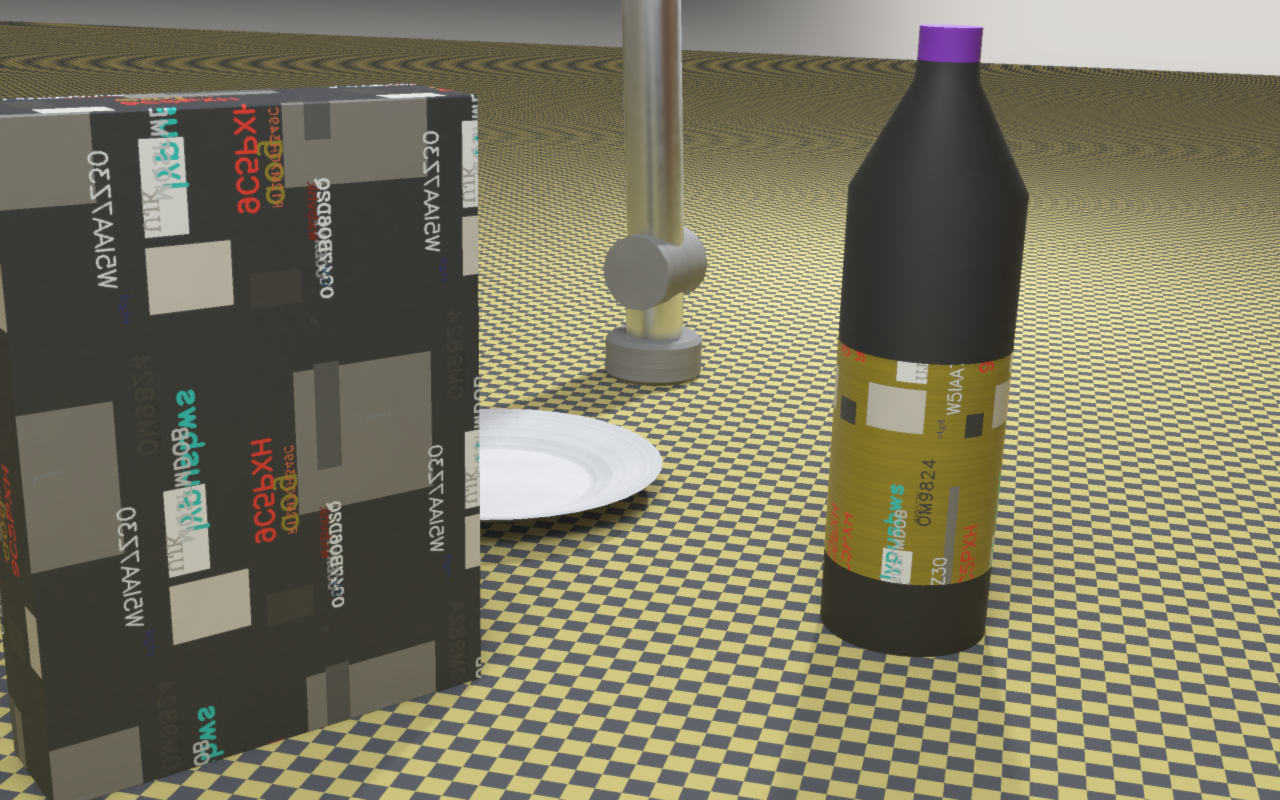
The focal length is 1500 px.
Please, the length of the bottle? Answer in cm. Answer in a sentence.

That's around 31.3 cm.

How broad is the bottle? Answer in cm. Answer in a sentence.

I'd put it at 8.6 cm.

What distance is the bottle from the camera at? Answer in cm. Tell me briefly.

Somewhere near 72.0 cm.

